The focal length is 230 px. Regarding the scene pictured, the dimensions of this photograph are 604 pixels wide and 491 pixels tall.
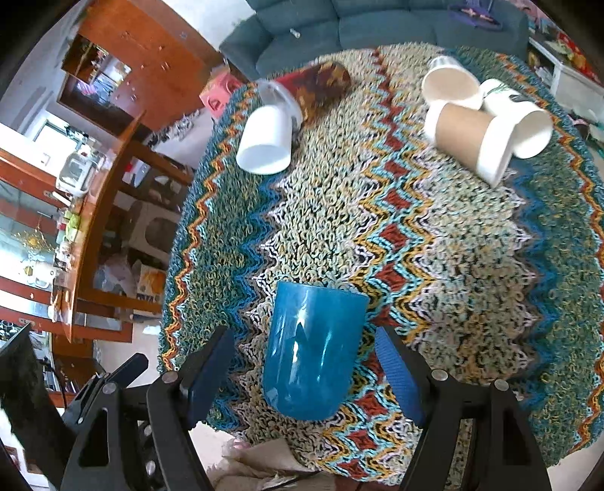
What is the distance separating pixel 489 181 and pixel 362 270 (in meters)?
0.149

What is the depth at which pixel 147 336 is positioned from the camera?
4.675ft

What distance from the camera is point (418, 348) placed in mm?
166

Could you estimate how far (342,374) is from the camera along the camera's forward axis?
14.9 centimetres

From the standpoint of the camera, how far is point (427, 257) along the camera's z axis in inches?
7.18

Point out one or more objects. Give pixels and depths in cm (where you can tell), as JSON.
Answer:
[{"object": "zigzag woven cloth", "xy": [415, 234], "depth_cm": 19.1}, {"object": "glossy blue cup", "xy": [313, 349], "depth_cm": 14.4}, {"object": "white cup", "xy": [266, 140], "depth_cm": 23.4}, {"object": "clear patterned tumbler", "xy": [310, 91]}]

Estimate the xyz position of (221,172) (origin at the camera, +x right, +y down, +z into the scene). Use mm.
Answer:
(-133, -149, 331)

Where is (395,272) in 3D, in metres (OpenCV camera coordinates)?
(0.077, 0.006, 0.190)

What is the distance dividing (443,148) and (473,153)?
0.123 feet

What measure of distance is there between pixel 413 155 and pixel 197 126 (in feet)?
7.953

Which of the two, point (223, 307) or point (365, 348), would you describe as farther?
point (223, 307)

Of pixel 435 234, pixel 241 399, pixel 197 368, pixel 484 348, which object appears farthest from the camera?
pixel 241 399

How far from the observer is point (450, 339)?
0.156m

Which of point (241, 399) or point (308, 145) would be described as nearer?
point (241, 399)

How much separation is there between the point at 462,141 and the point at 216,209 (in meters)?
0.307

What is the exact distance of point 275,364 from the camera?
153mm

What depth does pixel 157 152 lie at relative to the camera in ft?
7.221

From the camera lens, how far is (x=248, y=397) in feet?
0.716
